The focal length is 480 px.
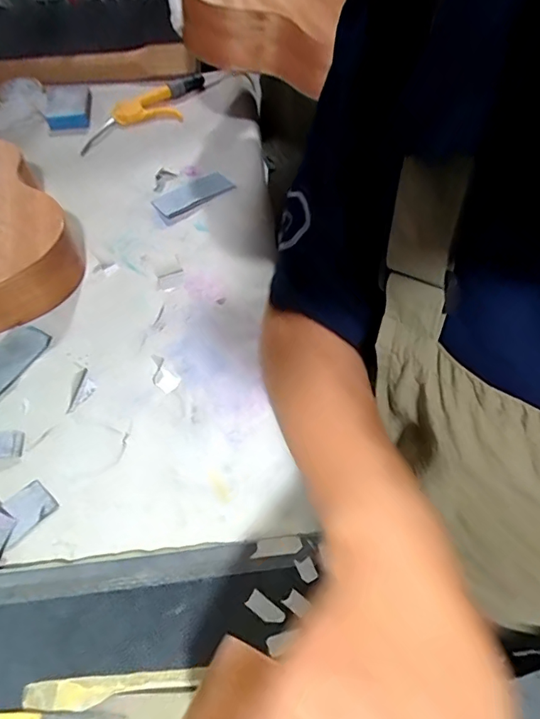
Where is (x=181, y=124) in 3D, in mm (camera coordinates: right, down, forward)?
(-148, -395, 799)

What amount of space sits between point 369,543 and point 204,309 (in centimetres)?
45.9

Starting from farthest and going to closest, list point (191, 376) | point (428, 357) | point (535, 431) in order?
1. point (191, 376)
2. point (428, 357)
3. point (535, 431)

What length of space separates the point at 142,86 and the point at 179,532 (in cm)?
73.9

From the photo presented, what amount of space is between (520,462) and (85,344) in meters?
0.514

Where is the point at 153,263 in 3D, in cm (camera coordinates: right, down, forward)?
(-16.2, -13.3, 66.1)

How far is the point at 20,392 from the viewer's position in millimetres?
560

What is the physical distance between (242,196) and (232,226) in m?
0.072

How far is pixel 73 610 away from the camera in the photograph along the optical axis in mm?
424

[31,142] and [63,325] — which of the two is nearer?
[63,325]

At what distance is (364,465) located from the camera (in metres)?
0.229

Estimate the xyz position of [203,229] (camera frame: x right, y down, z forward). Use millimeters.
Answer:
(-96, -189, 691)

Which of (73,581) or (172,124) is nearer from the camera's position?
(73,581)

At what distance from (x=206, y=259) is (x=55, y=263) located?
19.4 centimetres

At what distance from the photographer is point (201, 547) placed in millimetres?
455

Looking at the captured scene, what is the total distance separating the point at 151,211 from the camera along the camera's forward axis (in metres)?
0.735

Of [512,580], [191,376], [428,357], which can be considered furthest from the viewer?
[191,376]

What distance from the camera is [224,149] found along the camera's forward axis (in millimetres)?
793

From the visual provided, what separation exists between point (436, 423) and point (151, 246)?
557mm

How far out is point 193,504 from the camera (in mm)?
479

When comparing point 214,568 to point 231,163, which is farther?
point 231,163

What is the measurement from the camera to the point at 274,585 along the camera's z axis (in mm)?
430

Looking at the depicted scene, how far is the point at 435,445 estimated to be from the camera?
9.62 inches
